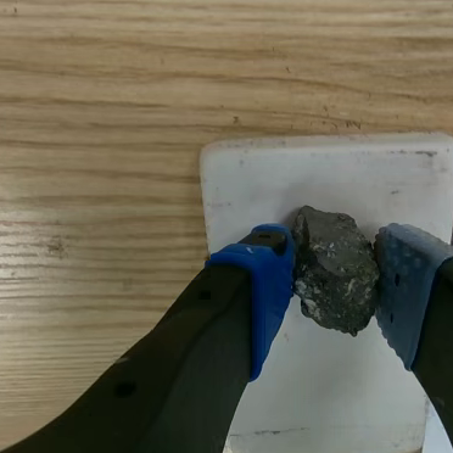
- grip width for the rough grey mineral chunk (mm): 23
